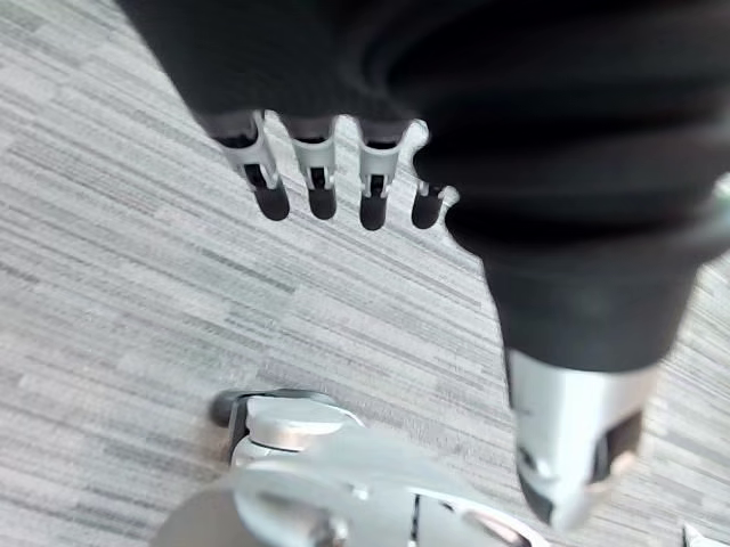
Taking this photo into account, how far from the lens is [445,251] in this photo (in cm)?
66.6

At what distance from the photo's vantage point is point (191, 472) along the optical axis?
1.517 feet

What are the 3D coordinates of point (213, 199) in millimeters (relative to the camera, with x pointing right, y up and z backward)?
(-251, 131, -541)

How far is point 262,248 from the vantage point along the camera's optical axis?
1.802 ft

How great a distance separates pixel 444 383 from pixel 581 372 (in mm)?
564

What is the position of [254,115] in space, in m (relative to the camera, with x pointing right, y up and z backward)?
(-0.034, 0.049, -0.100)

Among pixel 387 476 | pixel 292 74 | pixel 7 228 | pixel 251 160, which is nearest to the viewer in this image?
pixel 292 74

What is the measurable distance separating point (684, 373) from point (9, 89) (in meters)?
1.432

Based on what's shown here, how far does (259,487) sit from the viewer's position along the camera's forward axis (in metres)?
0.174

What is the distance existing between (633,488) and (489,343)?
18.34 inches

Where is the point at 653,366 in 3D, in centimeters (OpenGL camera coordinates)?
(6.0, -1.8, -7.4)

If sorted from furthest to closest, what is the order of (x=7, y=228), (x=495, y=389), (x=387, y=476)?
(x=495, y=389) → (x=7, y=228) → (x=387, y=476)

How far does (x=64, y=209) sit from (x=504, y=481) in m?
0.816

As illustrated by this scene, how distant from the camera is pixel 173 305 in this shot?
49.5 cm

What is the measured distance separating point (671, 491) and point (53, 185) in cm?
130.5

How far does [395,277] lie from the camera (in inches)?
24.30

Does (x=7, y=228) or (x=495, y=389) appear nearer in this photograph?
(x=7, y=228)

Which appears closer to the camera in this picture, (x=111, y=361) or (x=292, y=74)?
(x=292, y=74)

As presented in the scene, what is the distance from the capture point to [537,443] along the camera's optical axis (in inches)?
3.67

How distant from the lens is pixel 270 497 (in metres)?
0.168

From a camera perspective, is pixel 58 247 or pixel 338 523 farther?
pixel 58 247

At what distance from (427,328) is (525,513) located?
37.5 centimetres

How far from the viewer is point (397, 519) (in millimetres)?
168
